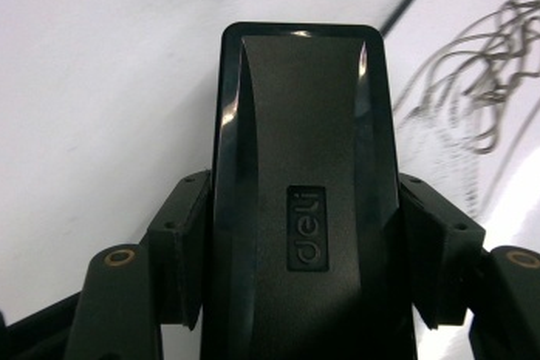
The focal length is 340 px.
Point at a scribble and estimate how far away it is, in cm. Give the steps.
Pixel: (457, 116)
Opposite edges: (433, 53), (537, 112)
Span in the image = sqrt((537 - 433)**2 + (112 - 53)**2) = 120 px
Real span ~ 4.4 cm
Distance = focal length * real span / span in the image = 340 * 4.4 / 120 = 12.5 cm
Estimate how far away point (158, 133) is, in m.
0.137
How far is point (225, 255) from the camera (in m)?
0.075
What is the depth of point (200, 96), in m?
0.141
